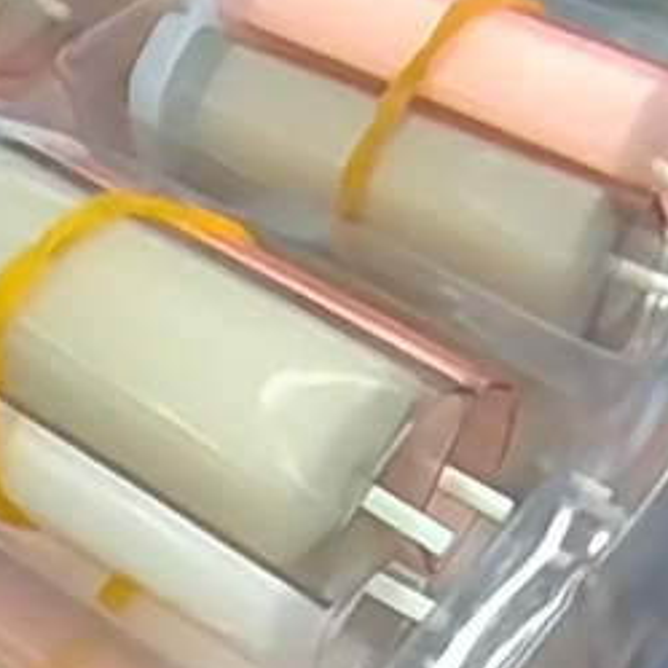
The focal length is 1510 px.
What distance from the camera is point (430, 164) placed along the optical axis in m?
0.166

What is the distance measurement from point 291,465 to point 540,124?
5.1 centimetres

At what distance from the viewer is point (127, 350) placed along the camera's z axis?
5.57 inches

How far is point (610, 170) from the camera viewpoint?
0.521ft

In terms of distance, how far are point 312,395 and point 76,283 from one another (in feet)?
0.083

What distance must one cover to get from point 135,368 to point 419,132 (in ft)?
0.152

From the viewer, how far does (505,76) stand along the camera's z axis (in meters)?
0.165

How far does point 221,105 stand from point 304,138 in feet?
0.039

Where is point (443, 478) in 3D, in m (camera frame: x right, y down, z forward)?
(0.011, 0.014, 0.147)

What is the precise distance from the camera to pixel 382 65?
6.71 inches

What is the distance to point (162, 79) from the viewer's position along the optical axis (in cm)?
18.1

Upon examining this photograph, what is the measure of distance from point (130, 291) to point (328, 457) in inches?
0.98

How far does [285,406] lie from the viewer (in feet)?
0.449

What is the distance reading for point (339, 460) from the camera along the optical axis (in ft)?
0.442

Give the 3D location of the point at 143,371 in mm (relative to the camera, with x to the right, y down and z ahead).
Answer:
(-18, 3, 141)

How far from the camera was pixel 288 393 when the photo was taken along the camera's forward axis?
137 mm

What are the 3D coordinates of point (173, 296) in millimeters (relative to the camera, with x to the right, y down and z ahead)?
(-15, -4, 141)
